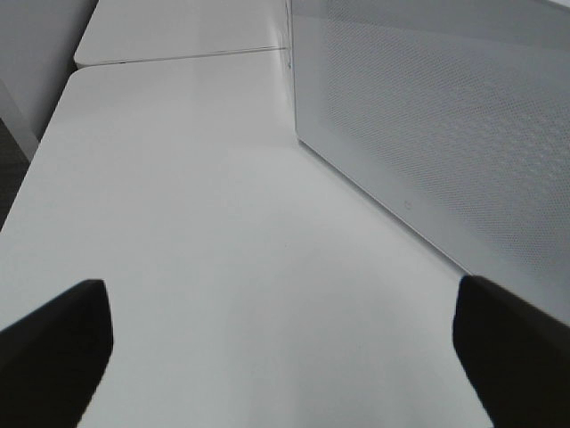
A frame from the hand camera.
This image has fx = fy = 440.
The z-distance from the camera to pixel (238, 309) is 15.7 inches.
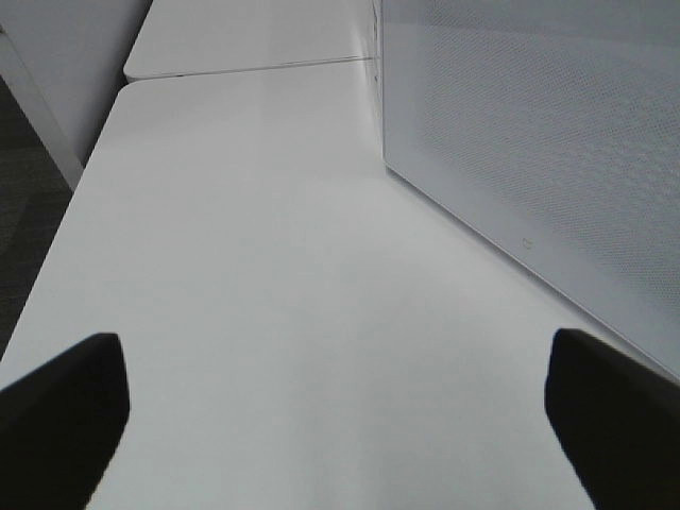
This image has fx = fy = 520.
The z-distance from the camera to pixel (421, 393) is 15.0 inches.
